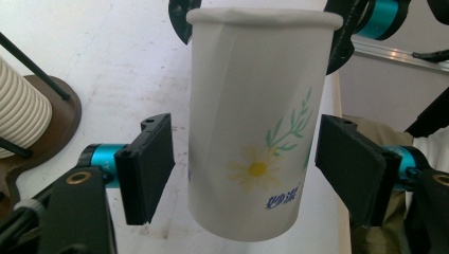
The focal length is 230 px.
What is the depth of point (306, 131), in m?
0.080
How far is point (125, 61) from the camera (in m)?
0.273
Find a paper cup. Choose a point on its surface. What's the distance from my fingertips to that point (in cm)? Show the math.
Where the fingertips would meet: at (244, 142), depth ≈ 11.4 cm
Paper cup: at (261, 48), depth ≈ 6.5 cm
Forward = object depth − fingertip depth = 6.5 − 11.4 = -4.9 cm
Right of the fingertips ≈ 0.1 cm
Down from the fingertips ≈ -3.0 cm
Straight-line distance = √(forward² + right² + down²) = √((-4.9)² + 0.1² + (-3.0)²) = 5.7 cm
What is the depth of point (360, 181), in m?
0.074
